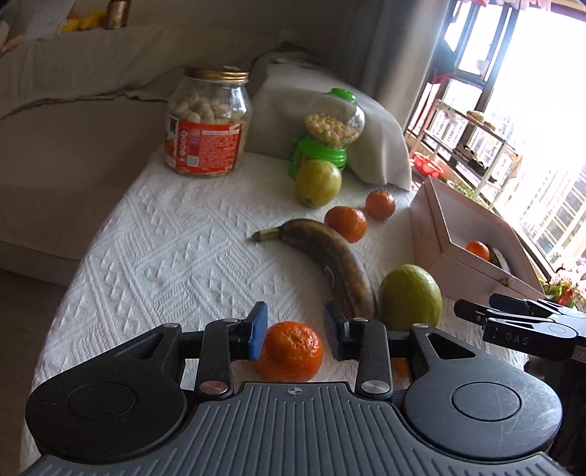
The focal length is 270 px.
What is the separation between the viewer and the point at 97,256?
0.21 meters

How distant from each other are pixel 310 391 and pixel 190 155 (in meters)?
0.33

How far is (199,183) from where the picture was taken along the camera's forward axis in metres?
0.33

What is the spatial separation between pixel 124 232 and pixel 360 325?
242 millimetres

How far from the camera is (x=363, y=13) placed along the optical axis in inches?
22.88

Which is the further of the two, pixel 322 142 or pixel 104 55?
pixel 104 55

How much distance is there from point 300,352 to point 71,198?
1.706ft

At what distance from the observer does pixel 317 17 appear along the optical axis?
2.954 feet

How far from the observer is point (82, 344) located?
14.7 cm

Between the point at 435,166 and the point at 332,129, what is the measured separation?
8.191ft

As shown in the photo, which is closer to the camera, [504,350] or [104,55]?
[504,350]

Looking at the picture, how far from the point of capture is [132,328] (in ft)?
0.57

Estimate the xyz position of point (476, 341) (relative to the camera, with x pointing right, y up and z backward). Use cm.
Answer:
(21.4, -11.7, -25.3)

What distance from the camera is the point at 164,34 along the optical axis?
686mm

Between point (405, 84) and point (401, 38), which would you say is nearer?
point (401, 38)

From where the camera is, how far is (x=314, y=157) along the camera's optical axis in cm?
37.7

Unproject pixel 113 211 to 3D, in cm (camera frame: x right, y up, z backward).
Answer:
(-19.6, 3.3, -25.2)
